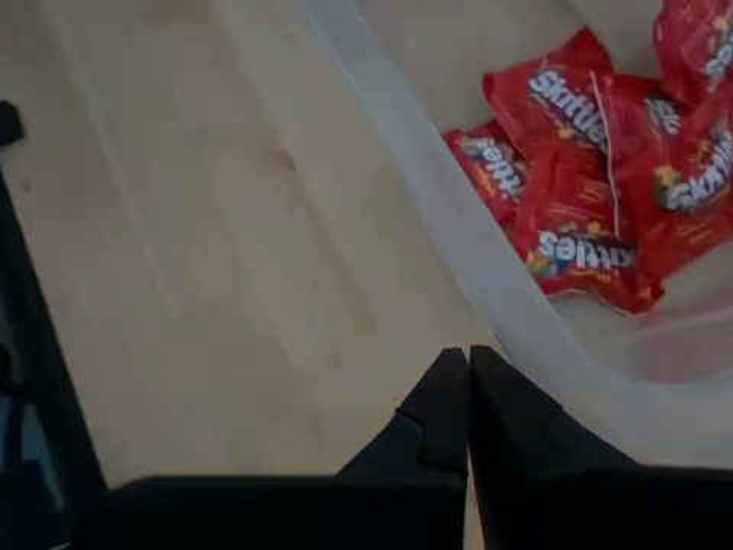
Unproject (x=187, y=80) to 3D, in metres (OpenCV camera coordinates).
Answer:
(-0.103, -0.113, 0.298)

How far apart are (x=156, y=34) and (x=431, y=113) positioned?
17.6 cm

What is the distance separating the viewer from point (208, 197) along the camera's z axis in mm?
275

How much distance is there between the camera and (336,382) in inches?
9.42

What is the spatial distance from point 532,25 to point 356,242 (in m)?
0.160

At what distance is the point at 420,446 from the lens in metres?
0.062

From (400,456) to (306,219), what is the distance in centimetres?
21.3

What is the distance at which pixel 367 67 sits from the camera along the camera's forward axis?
0.282 meters

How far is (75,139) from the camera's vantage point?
0.977 feet

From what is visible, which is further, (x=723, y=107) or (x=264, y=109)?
(x=264, y=109)

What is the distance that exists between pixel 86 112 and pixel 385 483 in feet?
1.088

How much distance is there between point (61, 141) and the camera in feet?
0.980

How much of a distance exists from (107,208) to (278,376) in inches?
5.36

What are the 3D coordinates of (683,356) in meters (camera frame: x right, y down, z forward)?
(0.147, 0.038, 0.217)

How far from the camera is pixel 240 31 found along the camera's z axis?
30.1cm

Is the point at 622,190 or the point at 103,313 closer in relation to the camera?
the point at 622,190

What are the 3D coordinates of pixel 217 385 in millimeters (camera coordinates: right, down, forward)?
(-72, 54, 248)

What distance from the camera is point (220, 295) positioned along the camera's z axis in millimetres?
260

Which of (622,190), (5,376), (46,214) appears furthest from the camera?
(46,214)

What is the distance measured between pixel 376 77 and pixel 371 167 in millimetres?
55

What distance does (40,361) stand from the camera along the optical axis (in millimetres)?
263

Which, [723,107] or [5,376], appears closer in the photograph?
[723,107]

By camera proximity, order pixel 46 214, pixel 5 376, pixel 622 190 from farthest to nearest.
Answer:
1. pixel 46 214
2. pixel 5 376
3. pixel 622 190
